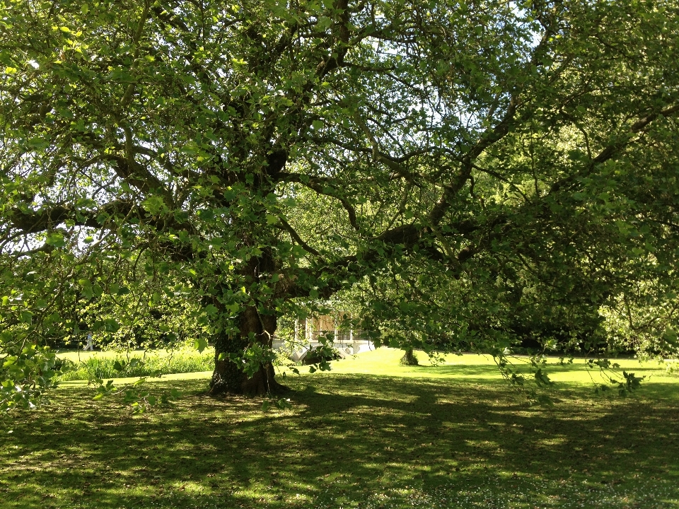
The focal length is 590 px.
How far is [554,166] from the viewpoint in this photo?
33.3 feet

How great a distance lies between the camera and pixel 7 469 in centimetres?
977

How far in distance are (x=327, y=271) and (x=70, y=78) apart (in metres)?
4.15

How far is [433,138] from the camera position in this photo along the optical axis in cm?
858

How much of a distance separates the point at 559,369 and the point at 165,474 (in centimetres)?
2101

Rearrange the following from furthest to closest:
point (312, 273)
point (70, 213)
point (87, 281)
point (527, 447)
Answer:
point (527, 447)
point (312, 273)
point (70, 213)
point (87, 281)

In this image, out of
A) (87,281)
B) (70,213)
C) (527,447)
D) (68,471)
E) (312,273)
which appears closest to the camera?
(87,281)

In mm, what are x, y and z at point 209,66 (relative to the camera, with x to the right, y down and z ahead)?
(-1913, -2753, 8688)

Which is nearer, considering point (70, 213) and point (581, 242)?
point (70, 213)

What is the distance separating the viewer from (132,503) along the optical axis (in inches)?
320

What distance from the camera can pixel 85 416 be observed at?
46.9 feet

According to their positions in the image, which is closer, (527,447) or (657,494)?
(657,494)

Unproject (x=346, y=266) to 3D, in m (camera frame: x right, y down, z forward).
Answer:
(0.10, 0.17, 8.70)

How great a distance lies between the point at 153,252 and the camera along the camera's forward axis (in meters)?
6.87

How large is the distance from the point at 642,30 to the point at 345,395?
1252cm

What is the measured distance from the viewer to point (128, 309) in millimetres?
7910

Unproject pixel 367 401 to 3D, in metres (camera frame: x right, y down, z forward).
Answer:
(0.79, 4.18, 16.81)

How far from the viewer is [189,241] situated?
19.3 feet

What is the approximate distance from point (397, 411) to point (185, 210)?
9.85m

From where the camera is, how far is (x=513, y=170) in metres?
10.5

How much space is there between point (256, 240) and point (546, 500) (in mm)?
5504

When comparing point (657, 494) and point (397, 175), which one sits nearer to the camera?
point (657, 494)

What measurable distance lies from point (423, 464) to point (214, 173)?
614 centimetres
